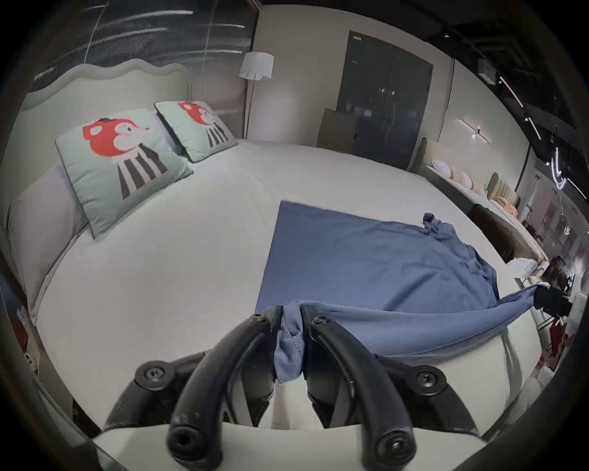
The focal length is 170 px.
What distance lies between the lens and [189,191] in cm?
45.0

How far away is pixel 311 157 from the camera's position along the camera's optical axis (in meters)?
0.873

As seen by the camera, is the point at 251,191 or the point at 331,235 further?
the point at 251,191

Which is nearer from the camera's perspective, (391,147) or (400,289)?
(400,289)

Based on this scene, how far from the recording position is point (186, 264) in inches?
10.16

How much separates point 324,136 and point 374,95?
1394 mm

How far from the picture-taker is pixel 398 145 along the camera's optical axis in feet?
7.606

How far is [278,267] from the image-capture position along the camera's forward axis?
0.282m

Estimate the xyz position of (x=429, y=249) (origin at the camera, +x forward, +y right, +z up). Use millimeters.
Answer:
(370, 354, -39)

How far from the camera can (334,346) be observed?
65mm

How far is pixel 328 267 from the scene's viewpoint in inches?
11.57

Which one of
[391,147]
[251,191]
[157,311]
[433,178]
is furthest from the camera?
[391,147]

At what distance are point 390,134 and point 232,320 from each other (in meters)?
3.126

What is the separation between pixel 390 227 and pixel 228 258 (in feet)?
1.309

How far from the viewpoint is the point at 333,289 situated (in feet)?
0.847

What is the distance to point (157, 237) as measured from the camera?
291 millimetres

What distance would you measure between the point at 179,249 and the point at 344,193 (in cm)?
49.5

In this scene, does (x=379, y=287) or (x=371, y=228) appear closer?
(x=379, y=287)

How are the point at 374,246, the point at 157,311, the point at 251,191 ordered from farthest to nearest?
the point at 251,191 > the point at 374,246 > the point at 157,311

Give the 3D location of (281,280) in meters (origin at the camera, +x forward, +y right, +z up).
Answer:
(0.263, -0.021, -0.070)

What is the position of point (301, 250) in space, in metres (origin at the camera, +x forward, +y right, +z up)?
(0.319, 0.012, -0.028)

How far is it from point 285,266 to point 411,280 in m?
0.246

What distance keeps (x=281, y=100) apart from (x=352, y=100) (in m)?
1.050
